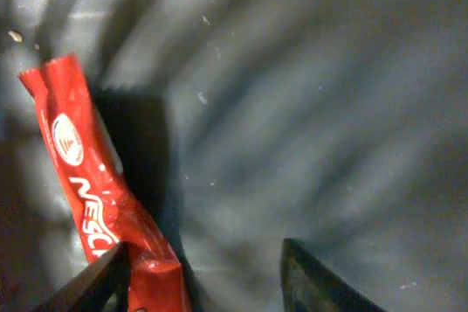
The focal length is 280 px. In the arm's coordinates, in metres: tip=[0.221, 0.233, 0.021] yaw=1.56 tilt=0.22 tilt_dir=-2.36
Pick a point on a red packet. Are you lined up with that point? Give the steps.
Red packet: at (113, 219)
Spot straight below the gripper: (206, 248)
Offset right in the image ≈ -0.026 m
Offset up in the image ≈ 0.017 m
Image right, in the arm's axes = (cos(yaw), sin(yaw)) = (cos(1.56), sin(1.56)) = (0.011, 1.000)
Image up, in the arm's axes = (-sin(yaw), cos(yaw)) = (-1.000, 0.011)
Move = offset right * image right + offset up * image up = -0.026 * (0.011, 1.000) + 0.017 * (-1.000, 0.011) = (-0.017, -0.026) m
Goal = tip + move = (0.221, 0.233) + (-0.017, -0.026) = (0.204, 0.207) m
Length of the move = sqrt((-0.017)^2 + (-0.026)^2) = 0.031 m
Lined up (within 0.02 m)? 0.031 >= 0.02, so no
